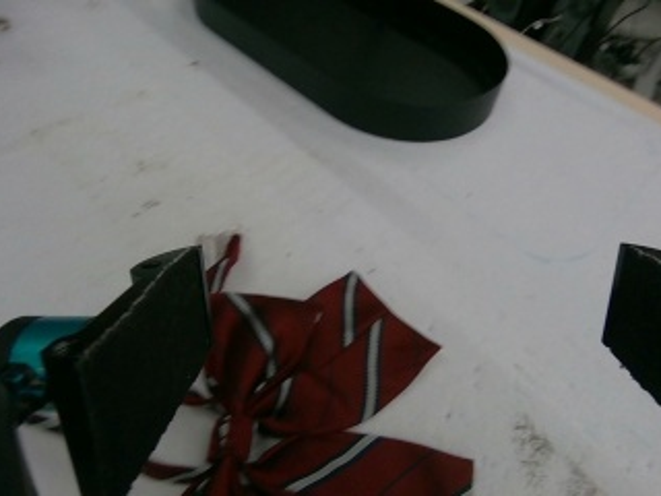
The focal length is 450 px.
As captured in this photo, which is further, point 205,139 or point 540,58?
point 540,58

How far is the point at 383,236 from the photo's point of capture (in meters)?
0.250

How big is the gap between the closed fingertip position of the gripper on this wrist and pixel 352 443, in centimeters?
9.7

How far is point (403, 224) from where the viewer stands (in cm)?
25.6

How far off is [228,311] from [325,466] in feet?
0.248

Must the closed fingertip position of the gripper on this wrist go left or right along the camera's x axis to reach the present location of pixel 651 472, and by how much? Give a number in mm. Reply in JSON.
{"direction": "right", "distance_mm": 118}

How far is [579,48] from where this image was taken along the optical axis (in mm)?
1506

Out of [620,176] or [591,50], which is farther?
[591,50]

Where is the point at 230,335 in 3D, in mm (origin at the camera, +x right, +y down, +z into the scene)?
(-42, 37, 193)

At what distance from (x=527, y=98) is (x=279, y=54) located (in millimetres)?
196

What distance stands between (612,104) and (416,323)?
28.0 cm

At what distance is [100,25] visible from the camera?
37.0cm

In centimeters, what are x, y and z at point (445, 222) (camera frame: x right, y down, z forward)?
(6.7, -1.5, 25.9)

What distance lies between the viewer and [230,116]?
307mm

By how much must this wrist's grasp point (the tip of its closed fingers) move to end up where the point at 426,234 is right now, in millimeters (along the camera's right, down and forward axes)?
(39, -14, 141)

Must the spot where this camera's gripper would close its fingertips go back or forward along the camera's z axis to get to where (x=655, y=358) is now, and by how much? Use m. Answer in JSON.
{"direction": "back", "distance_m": 0.033}

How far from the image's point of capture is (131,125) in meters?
0.295

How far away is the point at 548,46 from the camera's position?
1.570 meters

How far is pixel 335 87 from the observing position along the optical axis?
0.294 meters

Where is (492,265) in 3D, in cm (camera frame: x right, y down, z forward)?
(8.9, 1.0, 24.2)

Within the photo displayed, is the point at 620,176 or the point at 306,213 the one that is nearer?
the point at 306,213

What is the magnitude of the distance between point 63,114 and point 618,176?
37.2cm

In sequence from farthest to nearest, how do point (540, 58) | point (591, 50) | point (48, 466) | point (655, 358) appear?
point (591, 50) → point (540, 58) → point (48, 466) → point (655, 358)

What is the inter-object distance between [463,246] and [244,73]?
0.211m

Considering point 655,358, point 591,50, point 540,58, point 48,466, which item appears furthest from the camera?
point 591,50

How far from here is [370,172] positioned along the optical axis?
0.282 meters

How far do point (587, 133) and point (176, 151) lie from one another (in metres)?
0.292
